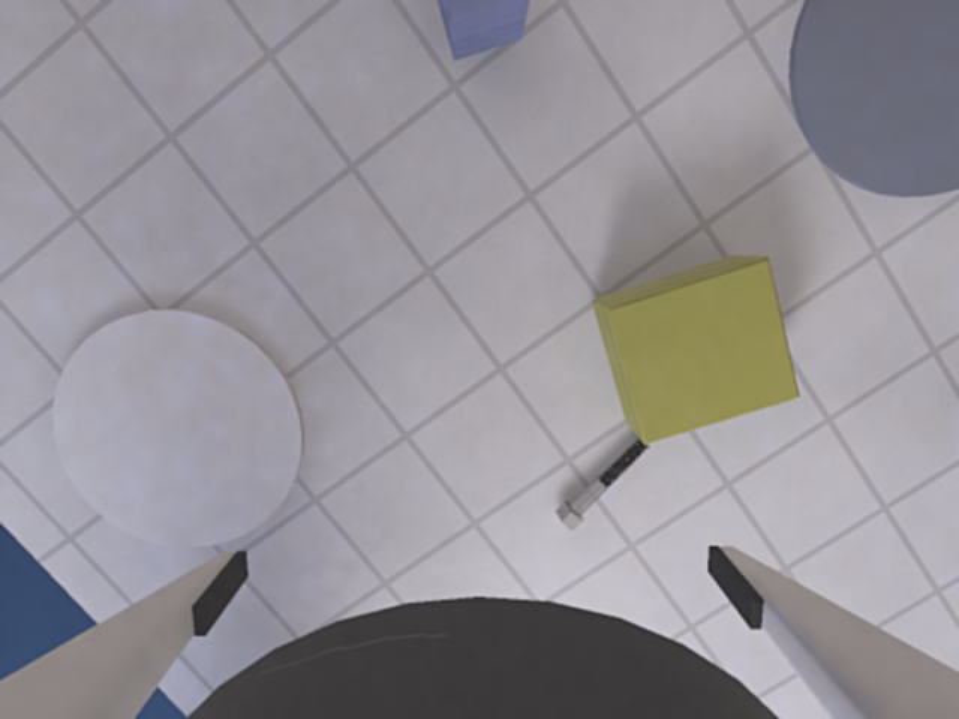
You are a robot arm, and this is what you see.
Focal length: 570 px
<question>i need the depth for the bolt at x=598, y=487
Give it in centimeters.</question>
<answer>21.4cm</answer>
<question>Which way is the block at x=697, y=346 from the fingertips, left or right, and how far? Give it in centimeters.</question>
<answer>7.0cm to the right</answer>
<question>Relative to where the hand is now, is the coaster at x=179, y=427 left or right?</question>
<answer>left</answer>
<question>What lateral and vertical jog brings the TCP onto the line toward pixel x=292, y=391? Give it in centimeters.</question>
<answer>6.8cm to the left, then 1.6cm up</answer>
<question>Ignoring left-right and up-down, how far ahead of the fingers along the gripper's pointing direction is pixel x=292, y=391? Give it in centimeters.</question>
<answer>9.3cm</answer>
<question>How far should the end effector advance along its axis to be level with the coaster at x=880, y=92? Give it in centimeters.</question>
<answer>8.7cm</answer>
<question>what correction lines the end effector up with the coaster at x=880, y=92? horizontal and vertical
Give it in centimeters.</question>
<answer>13.4cm to the right, then 11.9cm up</answer>
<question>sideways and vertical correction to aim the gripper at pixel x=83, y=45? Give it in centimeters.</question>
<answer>13.2cm to the left, then 13.5cm up</answer>
